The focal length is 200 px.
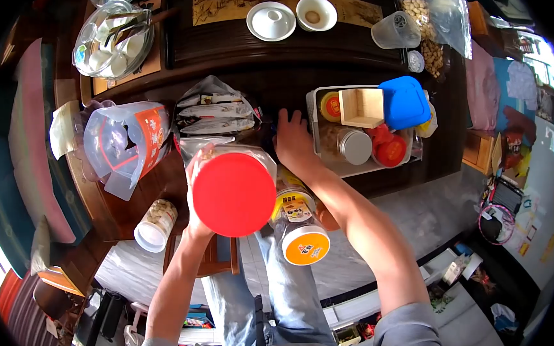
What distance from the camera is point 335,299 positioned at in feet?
6.098

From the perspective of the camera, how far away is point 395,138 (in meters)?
0.417

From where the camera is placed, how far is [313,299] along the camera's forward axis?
0.517 m

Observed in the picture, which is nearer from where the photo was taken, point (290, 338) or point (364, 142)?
point (364, 142)

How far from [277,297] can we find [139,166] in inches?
21.83

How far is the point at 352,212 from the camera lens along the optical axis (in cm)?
28.4

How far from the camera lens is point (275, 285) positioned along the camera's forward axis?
0.579 meters

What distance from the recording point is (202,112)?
0.383m

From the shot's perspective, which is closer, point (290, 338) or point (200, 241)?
point (200, 241)

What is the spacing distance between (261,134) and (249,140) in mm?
52

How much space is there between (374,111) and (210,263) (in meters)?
0.686

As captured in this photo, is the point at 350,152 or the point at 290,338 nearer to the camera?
the point at 350,152

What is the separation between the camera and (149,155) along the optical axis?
0.931ft

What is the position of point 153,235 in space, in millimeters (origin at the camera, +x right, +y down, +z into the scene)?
(-332, 168, 438)

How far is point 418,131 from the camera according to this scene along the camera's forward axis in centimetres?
51.7

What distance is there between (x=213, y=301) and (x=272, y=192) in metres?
0.619

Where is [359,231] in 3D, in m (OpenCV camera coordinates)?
(0.125, 0.088, 0.273)

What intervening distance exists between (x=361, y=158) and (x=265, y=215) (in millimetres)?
230

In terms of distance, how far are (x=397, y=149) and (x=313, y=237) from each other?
0.324m

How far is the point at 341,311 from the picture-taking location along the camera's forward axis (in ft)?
5.107

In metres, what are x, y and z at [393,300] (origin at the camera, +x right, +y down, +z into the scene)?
(0.157, 0.168, 0.189)
